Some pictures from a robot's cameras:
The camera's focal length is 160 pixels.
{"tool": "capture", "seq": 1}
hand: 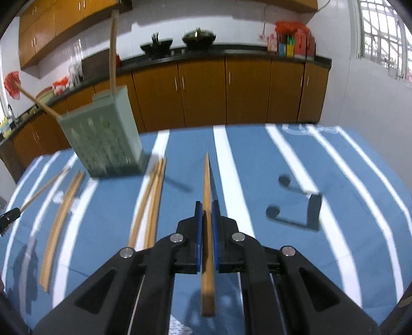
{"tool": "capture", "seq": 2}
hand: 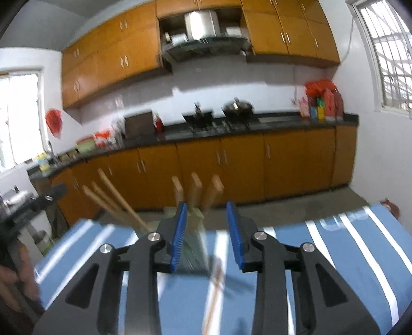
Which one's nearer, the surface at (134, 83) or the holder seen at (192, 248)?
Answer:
the holder seen at (192, 248)
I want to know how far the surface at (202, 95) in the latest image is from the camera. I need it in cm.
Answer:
175.1 centimetres
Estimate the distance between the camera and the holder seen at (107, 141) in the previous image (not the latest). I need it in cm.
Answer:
22.7 centimetres
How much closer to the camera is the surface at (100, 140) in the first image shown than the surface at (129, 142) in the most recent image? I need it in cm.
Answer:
140.3 centimetres
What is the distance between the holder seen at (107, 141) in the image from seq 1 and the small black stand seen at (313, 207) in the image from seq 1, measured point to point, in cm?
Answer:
33.8 centimetres
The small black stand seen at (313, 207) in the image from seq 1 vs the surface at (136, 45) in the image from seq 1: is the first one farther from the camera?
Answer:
no
